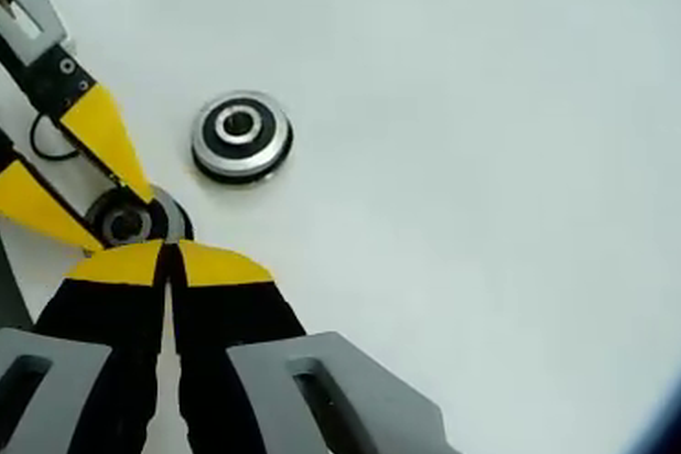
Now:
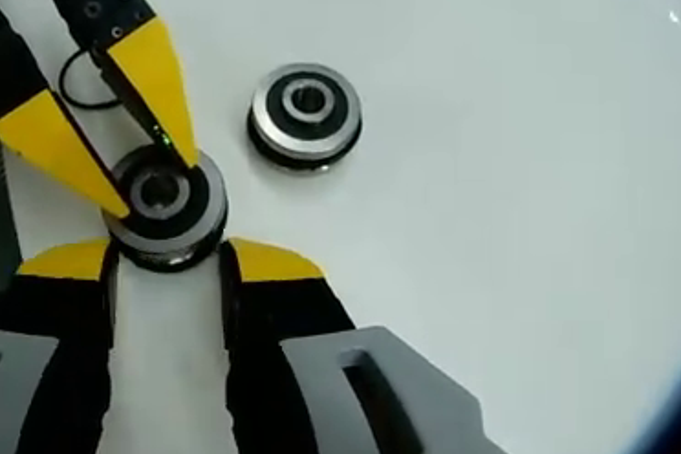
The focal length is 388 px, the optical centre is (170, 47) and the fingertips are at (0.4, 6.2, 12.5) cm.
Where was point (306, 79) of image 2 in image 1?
[235, 106]
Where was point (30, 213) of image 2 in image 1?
[24, 260]
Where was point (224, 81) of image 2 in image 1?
[166, 118]
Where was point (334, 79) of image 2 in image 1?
[260, 101]
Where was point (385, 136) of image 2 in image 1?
[318, 141]
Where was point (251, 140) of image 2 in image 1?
[196, 165]
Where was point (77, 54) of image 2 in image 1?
[40, 116]
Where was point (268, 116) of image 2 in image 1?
[205, 144]
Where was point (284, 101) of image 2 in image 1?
[217, 129]
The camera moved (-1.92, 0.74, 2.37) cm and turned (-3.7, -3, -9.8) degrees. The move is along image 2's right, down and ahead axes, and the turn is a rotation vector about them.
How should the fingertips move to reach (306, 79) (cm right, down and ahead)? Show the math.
Same point in image 1: (235, 106)
Lens distortion: too large to triangulate
Depth: about 13.9 cm
Right of the camera: about 5.1 cm
Down from the camera: about 1.2 cm
Offset = (right, down, depth) - fingertips = (5.1, 1.2, 13.9) - (0.4, 6.2, 12.5) = (4.7, -5.0, 1.4) cm
If I closed now, would that point be between the fingertips? no
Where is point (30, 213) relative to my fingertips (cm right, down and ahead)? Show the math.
Same point in image 1: (24, 260)
Lens distortion: too large to triangulate
Depth: about 14.1 cm
Right of the camera: about -5.7 cm
Down from the camera: about 6.8 cm
Offset = (right, down, depth) - fingertips = (-5.7, 6.8, 14.1) - (0.4, 6.2, 12.5) = (-6.1, 0.6, 1.6) cm
If I closed now, would that point be between the fingertips? no
